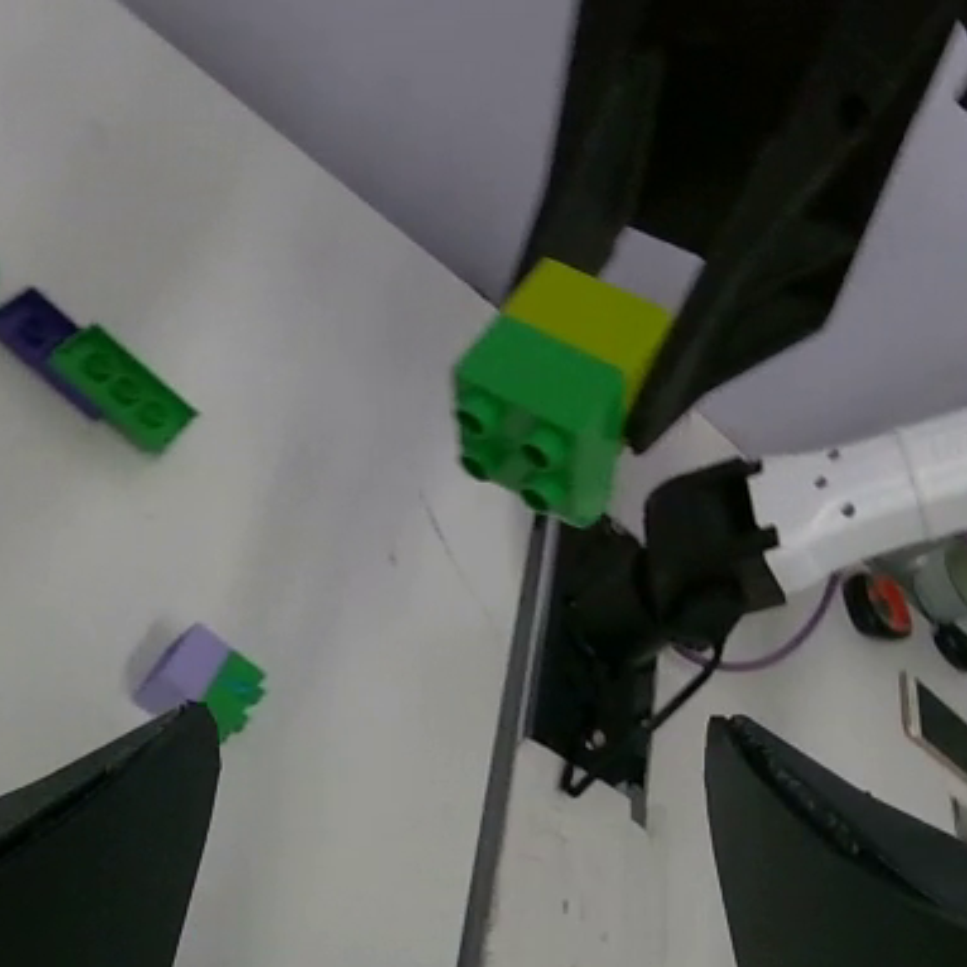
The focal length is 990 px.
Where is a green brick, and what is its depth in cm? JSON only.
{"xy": [104, 372], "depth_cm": 45.8}
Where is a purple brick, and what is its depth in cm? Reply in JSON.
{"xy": [183, 675], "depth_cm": 41.2}
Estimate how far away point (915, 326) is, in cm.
76.8
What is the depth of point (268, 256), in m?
0.597
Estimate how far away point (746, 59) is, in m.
0.227
